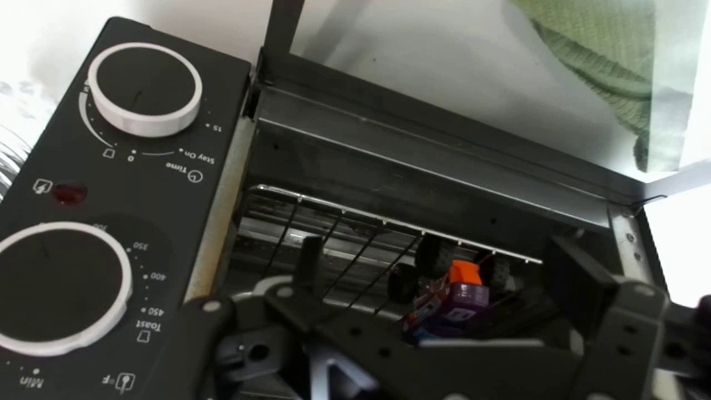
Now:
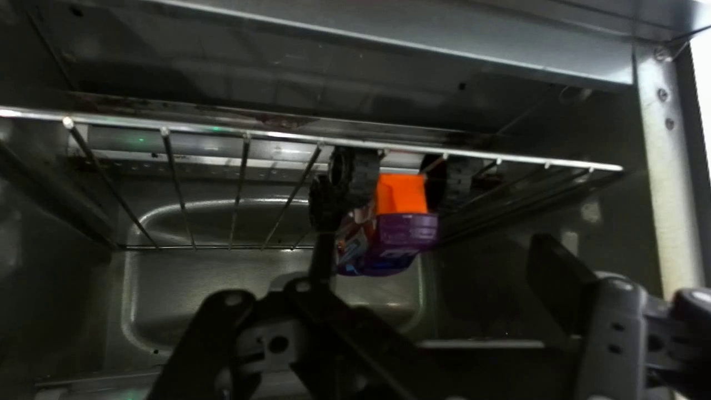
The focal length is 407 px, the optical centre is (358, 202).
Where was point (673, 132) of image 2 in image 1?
[640, 262]
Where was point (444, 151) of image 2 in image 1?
[493, 249]
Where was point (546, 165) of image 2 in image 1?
hidden
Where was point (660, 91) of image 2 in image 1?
[628, 235]
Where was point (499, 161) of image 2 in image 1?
[526, 261]
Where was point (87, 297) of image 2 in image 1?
hidden
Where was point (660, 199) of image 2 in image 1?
hidden
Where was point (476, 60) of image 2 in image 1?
[510, 199]
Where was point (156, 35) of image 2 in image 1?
[312, 165]
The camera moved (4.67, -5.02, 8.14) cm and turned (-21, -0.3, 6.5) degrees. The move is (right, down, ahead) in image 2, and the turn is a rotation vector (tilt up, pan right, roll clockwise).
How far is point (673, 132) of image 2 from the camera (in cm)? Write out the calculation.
Match in image 1: (640, 262)
Lens distortion: small
Corrected for the turn = (640, 262) rotated by (21, 0.3, -6.5) degrees = (648, 77)
Disparity in y = 77 - 132 = -55 px
Pixels from centre = 77 - 202 = -125 px
Depth = (focal length × move down - pixels from centre × move ahead) / disparity = (407 × (-5.02) - (-125) × 8.14) / (-55) = (-2043.14 - (-1017.5)) / (-55) = -1025.64 / (-55) = 18.6 cm
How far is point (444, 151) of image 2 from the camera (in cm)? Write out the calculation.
Match in image 1: (493, 249)
Lens distortion: small
Corrected for the turn = (493, 249) rotated by (21, 0.3, -6.5) degrees = (496, 81)
Disparity in y = 81 - 151 = -70 px
Pixels from centre = 81 - 202 = -121 px
Depth = (focal length × move down - pixels from centre × move ahead) / disparity = (407 × (-5.02) - (-121) × 8.14) / (-70) = (-2043.14 - (-984.94)) / (-70) = -1058.2 / (-70) = 15.1 cm
